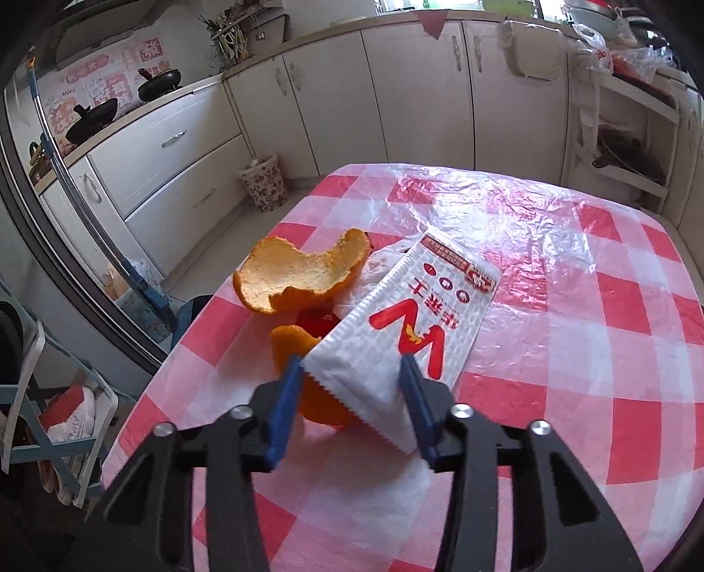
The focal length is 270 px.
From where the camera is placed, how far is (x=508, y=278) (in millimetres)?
182

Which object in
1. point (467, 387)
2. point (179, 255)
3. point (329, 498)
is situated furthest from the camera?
point (179, 255)

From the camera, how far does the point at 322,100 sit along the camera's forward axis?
3.048 feet

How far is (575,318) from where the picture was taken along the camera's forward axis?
0.474 feet

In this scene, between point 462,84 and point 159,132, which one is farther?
point 159,132

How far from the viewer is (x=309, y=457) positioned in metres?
0.130

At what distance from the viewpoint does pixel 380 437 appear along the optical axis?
0.131 meters

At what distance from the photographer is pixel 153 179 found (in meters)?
0.811

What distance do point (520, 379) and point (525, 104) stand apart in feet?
3.236

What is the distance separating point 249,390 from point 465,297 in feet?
0.509

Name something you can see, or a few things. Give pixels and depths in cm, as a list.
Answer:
- flowered bin (263, 184): 118.5 cm

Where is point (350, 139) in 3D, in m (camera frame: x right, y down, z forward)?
(-0.007, -0.678, 1.042)

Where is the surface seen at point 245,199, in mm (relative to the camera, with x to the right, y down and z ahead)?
(-571, -512, 1314)

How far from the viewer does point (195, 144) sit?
3.091ft

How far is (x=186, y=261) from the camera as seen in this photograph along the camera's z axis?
1.080 metres

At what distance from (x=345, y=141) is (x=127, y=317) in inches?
41.95

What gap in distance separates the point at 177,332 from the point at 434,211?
0.763 meters

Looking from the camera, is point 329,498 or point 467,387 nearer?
point 329,498
